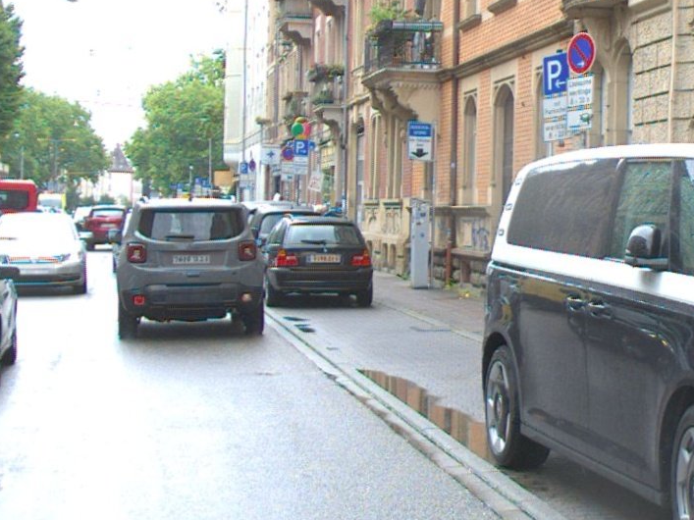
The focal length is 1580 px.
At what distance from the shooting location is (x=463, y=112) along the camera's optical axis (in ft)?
102

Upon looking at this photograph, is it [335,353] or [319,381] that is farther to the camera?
[335,353]

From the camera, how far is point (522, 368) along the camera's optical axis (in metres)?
9.50

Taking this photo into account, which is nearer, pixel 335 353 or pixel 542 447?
pixel 542 447

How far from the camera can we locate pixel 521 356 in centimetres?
956

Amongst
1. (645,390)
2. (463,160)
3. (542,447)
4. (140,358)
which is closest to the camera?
(645,390)

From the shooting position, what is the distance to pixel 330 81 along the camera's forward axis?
51.2m

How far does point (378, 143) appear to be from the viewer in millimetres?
42171

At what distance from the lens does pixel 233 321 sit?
19.8 m

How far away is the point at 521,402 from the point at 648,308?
2.36m

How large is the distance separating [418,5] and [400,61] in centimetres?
126

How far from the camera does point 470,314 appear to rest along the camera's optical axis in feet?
79.0

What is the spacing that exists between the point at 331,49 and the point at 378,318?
31.3 metres

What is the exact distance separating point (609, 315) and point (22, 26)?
2778 inches

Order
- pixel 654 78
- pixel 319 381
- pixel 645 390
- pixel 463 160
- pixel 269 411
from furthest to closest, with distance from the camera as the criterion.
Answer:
1. pixel 463 160
2. pixel 654 78
3. pixel 319 381
4. pixel 269 411
5. pixel 645 390

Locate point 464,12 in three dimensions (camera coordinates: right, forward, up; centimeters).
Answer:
(229, 3114, 465)

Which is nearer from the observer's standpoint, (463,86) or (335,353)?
(335,353)

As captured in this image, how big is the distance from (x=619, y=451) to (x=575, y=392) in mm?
760

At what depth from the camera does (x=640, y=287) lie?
761 cm

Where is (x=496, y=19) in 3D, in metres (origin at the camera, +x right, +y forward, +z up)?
(2.65, 28.18, 4.10)

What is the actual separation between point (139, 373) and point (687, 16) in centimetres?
743

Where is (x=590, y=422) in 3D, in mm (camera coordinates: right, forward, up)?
(1269, 8253, -818)

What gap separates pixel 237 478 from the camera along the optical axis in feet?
31.7
